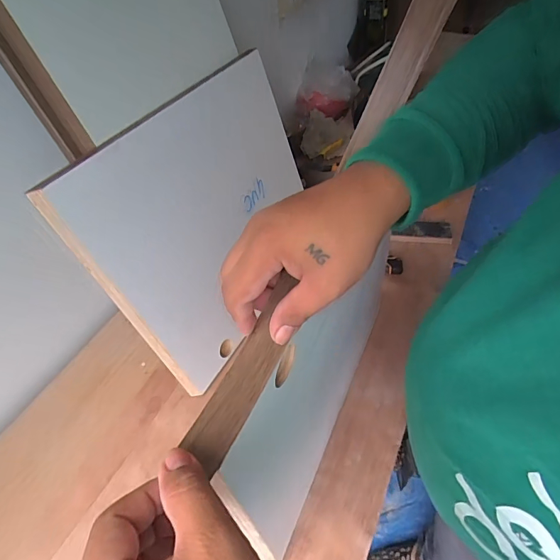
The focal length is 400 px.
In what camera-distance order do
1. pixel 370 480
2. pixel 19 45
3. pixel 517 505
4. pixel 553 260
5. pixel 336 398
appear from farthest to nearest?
pixel 336 398 > pixel 370 480 > pixel 19 45 > pixel 517 505 > pixel 553 260

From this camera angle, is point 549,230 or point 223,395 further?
point 223,395

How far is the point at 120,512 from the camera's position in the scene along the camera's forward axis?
0.215m

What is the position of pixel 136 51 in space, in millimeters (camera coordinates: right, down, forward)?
(-379, -610, 1060)

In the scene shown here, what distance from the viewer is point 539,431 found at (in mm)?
218

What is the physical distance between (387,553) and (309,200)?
1.112 m

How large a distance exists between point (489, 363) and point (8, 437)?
804 millimetres

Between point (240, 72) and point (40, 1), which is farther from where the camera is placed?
point (40, 1)

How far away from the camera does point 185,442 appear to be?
10.00 inches

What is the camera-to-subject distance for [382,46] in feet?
4.345

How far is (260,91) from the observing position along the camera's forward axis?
71.1cm

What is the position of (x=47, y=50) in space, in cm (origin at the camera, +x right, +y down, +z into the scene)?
(-66.8, -66.8, 116.8)

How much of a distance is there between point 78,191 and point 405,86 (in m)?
0.553

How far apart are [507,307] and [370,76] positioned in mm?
1311

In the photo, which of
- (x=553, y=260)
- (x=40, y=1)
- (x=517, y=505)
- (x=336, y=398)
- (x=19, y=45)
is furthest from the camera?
(x=40, y=1)

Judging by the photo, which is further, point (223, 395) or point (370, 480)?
point (370, 480)

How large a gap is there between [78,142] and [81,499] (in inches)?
20.91

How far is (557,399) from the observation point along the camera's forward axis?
213 mm

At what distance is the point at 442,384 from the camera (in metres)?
0.308

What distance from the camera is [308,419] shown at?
0.705 m

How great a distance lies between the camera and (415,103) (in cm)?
30.1

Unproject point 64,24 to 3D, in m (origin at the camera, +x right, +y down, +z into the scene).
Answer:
(-0.600, -0.718, 1.124)

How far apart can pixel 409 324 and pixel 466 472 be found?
1.695ft
